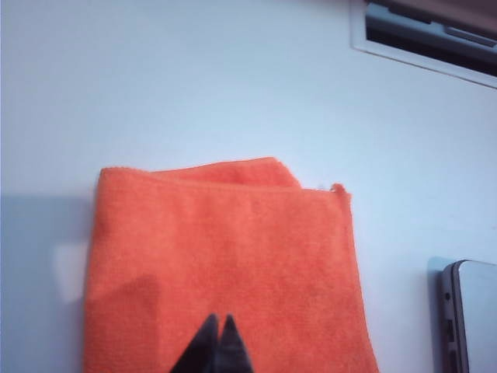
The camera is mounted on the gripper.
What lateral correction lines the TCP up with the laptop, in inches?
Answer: Right 5.4 in
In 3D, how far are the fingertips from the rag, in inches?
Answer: About 4.2 in
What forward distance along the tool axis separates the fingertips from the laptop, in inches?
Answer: About 3.4 in
